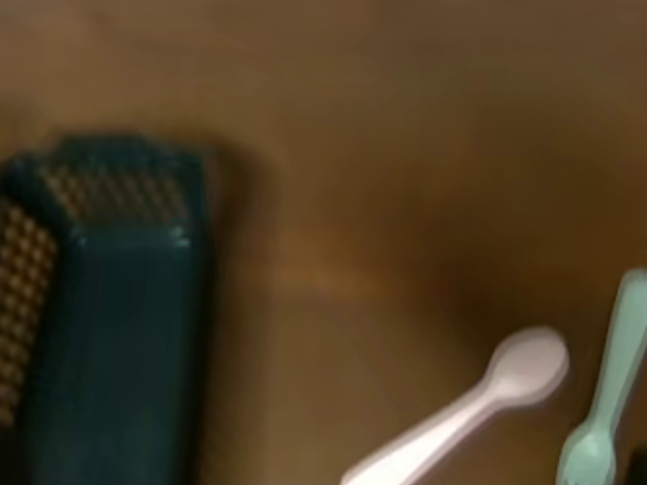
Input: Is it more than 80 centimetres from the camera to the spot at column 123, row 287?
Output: No
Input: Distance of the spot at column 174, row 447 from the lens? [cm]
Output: About 36.0 centimetres
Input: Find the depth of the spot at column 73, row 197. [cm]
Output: About 39.3 centimetres
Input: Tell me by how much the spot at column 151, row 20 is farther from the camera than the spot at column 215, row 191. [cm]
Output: About 7.8 centimetres
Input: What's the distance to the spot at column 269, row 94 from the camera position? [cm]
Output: About 48.4 centimetres
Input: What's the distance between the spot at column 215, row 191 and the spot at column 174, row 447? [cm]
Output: About 17.7 centimetres
